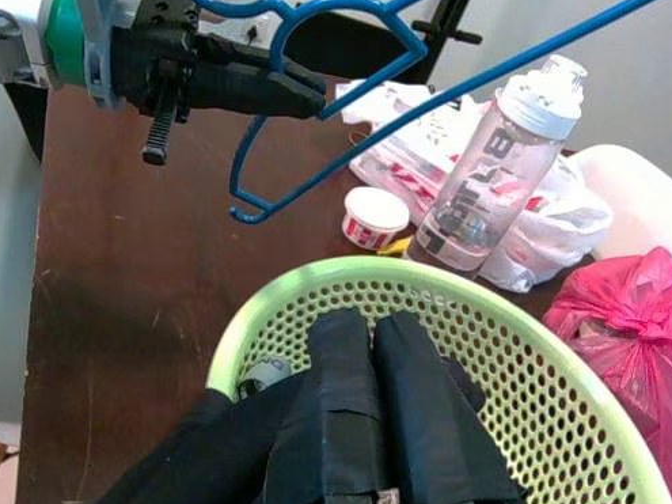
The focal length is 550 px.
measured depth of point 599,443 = 0.34 m
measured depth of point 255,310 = 0.33 m
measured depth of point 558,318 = 0.45 m
